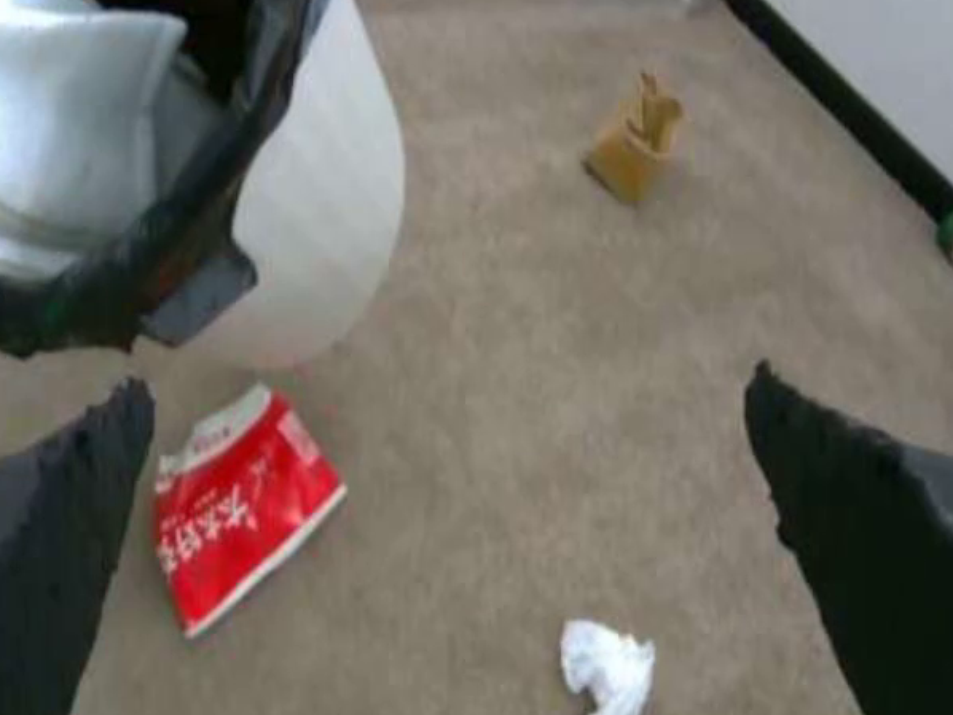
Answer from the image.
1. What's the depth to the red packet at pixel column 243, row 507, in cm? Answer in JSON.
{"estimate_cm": 61.1}
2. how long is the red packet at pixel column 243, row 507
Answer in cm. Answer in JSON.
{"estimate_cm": 15.0}
